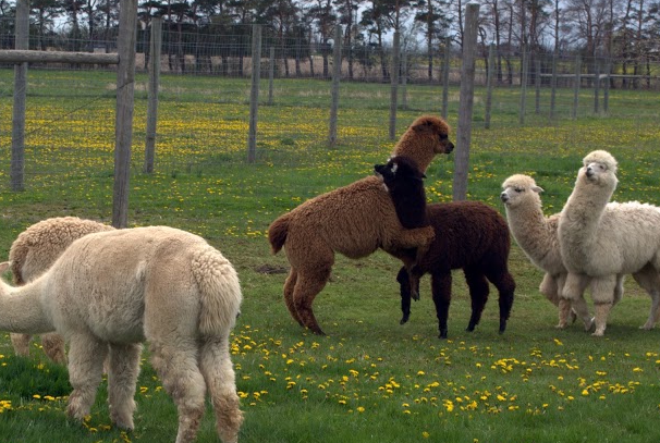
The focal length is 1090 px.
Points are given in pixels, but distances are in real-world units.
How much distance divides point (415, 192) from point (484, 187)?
9320 mm

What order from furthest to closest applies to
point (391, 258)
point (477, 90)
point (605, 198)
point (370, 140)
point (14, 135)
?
point (477, 90) > point (370, 140) > point (14, 135) > point (391, 258) > point (605, 198)

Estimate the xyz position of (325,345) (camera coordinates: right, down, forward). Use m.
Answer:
(-0.04, 1.07, 9.30)

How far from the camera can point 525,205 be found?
36.7 feet

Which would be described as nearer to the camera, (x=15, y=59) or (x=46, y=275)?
(x=46, y=275)

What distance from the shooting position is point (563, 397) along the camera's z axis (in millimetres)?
7442

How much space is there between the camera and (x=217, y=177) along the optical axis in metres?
19.9

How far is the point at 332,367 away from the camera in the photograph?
8209 mm

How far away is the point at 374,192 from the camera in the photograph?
10.5 meters

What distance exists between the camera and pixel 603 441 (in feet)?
20.1

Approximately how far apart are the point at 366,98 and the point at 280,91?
108 inches

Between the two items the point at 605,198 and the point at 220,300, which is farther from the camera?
the point at 605,198

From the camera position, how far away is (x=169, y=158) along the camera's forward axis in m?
22.3

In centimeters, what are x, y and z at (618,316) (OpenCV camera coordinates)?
(313, 103, 1186)

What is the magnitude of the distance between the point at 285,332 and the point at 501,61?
164 feet

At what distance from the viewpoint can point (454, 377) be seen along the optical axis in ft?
26.9

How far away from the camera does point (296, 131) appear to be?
23.3 m

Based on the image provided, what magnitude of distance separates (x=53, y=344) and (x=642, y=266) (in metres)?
5.85

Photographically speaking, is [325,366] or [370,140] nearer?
[325,366]

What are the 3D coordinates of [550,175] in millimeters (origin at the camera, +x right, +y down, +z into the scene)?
(4352, -898, 21659)

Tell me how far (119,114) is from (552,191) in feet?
34.4

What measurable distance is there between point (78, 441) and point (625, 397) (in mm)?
3704

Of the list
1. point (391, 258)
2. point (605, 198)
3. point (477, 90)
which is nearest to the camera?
point (605, 198)
